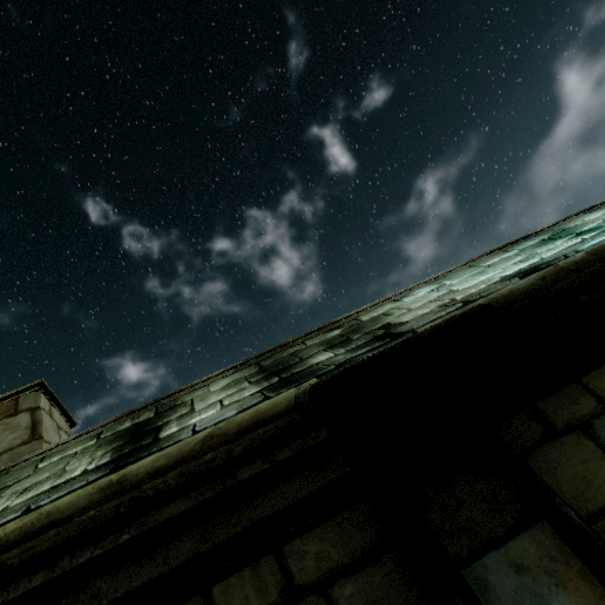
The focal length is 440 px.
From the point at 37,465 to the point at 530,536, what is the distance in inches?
128

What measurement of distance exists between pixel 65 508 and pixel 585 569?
1.65 metres

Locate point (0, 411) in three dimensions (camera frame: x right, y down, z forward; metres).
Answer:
(-2.86, 1.06, 4.23)

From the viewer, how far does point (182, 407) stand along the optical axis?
3271 millimetres

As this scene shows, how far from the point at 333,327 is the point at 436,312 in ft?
3.93

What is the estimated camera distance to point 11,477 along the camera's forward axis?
3.14m

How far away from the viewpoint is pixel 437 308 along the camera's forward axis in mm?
3115

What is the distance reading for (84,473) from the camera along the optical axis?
2607 mm

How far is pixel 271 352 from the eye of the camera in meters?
3.83

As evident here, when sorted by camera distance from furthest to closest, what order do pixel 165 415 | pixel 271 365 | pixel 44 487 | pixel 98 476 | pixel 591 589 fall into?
1. pixel 271 365
2. pixel 165 415
3. pixel 44 487
4. pixel 98 476
5. pixel 591 589

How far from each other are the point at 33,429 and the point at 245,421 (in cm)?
336

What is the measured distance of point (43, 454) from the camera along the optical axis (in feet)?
11.1

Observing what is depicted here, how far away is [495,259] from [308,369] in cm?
231

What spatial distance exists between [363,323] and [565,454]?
2162 millimetres

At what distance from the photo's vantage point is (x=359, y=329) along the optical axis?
3.55 metres

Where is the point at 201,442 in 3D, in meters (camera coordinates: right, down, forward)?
(-0.37, 0.52, 1.59)

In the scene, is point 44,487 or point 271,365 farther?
point 271,365

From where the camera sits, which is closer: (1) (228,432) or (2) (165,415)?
(1) (228,432)

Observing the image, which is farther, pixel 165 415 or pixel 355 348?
pixel 165 415

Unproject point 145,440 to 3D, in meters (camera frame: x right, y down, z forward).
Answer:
(-0.99, 0.89, 2.78)

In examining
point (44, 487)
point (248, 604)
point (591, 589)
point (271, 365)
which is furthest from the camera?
point (271, 365)

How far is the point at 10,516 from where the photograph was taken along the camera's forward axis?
2.18 metres

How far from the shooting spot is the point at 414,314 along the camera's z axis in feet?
10.7
